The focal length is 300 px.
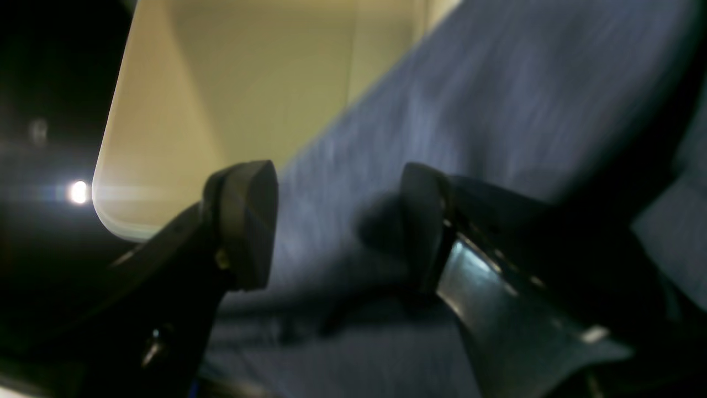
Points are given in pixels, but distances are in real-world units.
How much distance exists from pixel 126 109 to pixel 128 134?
3.9cm

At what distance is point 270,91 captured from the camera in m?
0.468

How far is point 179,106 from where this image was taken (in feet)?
1.513

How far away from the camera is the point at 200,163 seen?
45.0cm

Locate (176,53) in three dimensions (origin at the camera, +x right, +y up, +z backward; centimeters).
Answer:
(-27.8, 22.8, -47.1)

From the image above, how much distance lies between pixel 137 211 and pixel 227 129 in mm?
176

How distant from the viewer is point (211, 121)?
0.460 metres

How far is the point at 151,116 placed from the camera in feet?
1.504

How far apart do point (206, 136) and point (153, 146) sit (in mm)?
80

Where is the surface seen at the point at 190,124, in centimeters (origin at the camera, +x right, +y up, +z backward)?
(-24.8, 11.4, -45.8)

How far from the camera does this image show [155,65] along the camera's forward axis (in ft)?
1.536

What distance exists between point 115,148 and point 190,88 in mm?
143

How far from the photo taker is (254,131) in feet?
1.507

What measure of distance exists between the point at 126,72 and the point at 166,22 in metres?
0.102

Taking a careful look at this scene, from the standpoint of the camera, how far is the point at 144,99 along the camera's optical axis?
1.515ft

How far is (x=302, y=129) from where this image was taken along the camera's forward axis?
18.11 inches

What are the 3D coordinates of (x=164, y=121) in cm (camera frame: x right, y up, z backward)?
(-28.8, 11.8, -45.8)
